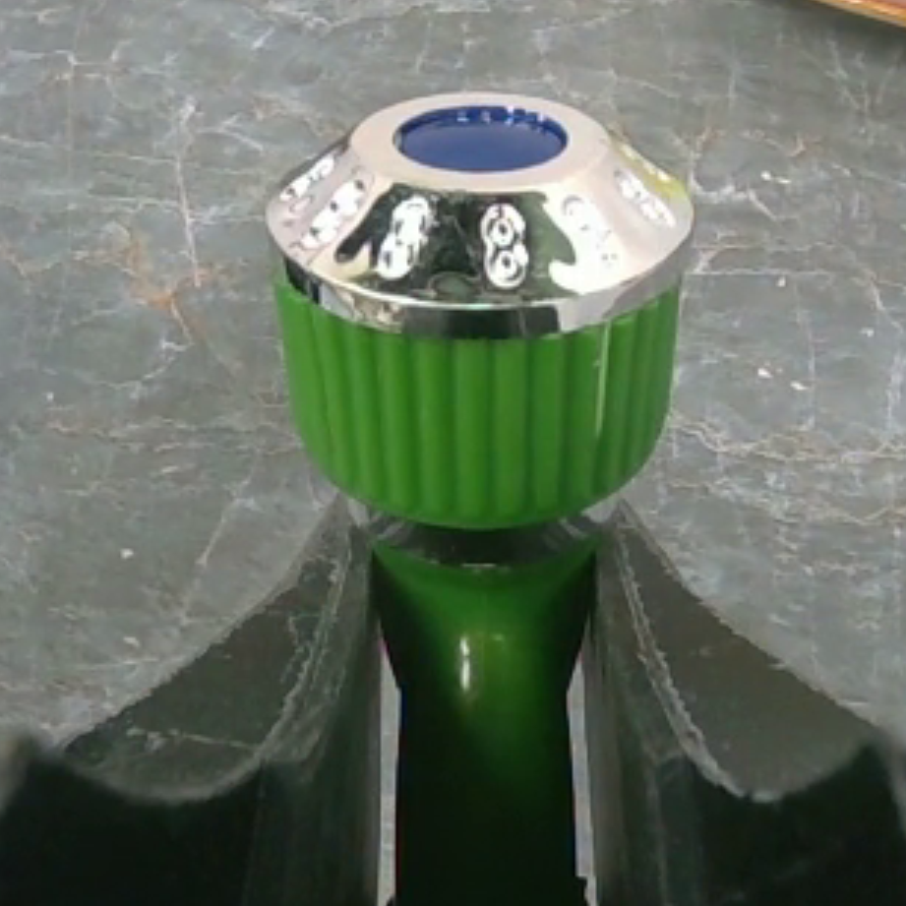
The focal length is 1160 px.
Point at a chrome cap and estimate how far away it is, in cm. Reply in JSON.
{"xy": [470, 211], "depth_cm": 9.3}
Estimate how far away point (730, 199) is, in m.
0.375
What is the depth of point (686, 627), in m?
0.098
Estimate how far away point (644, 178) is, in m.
0.103
